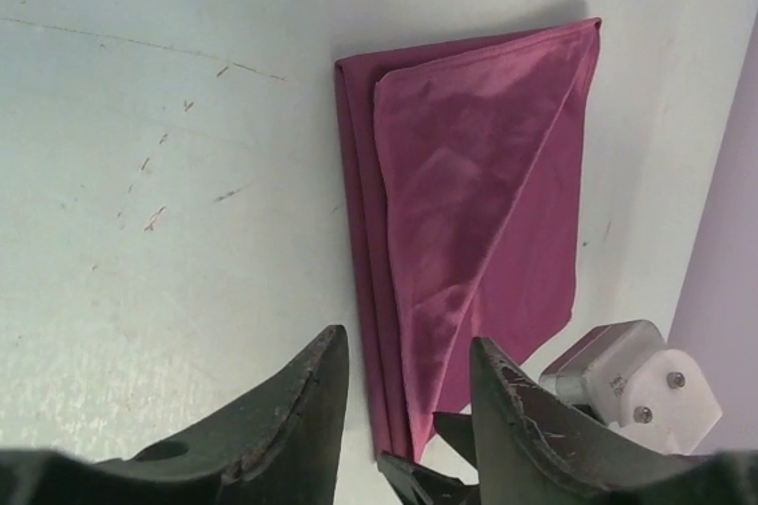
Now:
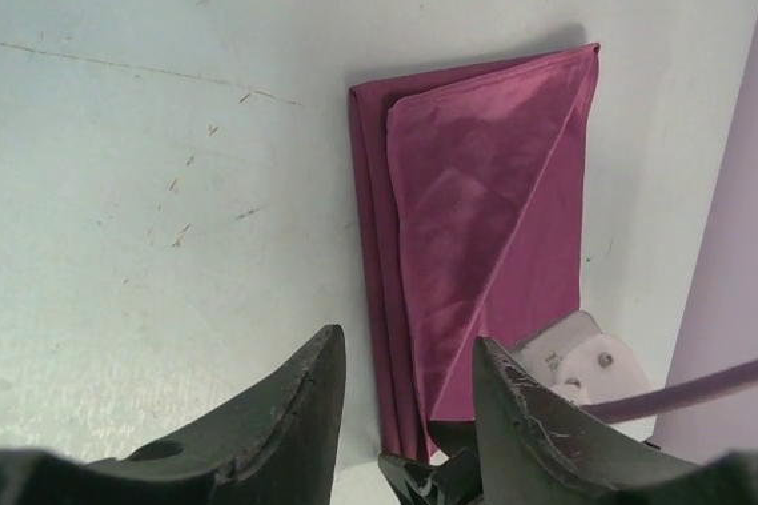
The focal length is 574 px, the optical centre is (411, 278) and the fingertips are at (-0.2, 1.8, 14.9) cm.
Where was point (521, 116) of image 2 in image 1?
[518, 93]
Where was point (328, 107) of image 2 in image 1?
[312, 82]
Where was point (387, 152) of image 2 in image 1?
[375, 129]
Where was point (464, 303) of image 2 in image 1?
[456, 288]
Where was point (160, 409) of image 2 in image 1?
[135, 402]
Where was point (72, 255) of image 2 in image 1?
[34, 240]
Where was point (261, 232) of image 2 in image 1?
[242, 215]
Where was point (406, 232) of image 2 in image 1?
[396, 215]
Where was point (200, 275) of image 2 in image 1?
[176, 260]
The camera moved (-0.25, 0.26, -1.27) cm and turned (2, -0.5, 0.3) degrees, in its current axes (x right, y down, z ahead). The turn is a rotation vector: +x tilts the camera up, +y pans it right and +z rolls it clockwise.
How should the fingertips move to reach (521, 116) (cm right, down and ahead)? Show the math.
Match in image 1: (518, 93)
Lens distortion: small
Corrected for the turn = (518, 93) rotated by (-2, 0.5, -0.3) degrees = (521, 114)
Disparity in y = 114 - 116 = -2 px, too small to triangulate
Depth by eye ≈ 37.4 cm
Right of the camera = (x - centre x) * depth / focal length = (521 - 411) * 37.4 / 574 = 7.2 cm
Down from the camera = (y - centre y) * depth / focal length = (116 - 278) * 37.4 / 574 = -10.6 cm
Offset = (right, down, depth) - fingertips = (7.2, -10.6, 37.4) - (-0.2, 1.8, 14.9) = (7.4, -12.4, 22.5) cm
Would closing now pinch that exact spot? no
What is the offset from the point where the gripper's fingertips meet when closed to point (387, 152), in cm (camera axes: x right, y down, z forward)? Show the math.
Match in image 1: (375, 129)
Lens distortion: small
Corrected for the turn = (375, 129) rotated by (-2, 0.5, -0.3) degrees = (380, 150)
Disparity in x = 380 - 387 = -7 px, too small to triangulate
Depth by eye ≈ 28.8 cm
Right of the camera = (x - centre x) * depth / focal length = (387 - 411) * 28.8 / 574 = -1.2 cm
Down from the camera = (y - centre y) * depth / focal length = (152 - 278) * 28.8 / 574 = -6.3 cm
Offset = (right, down, depth) - fingertips = (-1.2, -6.3, 28.8) - (-0.2, 1.8, 14.9) = (-1.0, -8.1, 13.9) cm
Would closing now pinch that exact spot? no
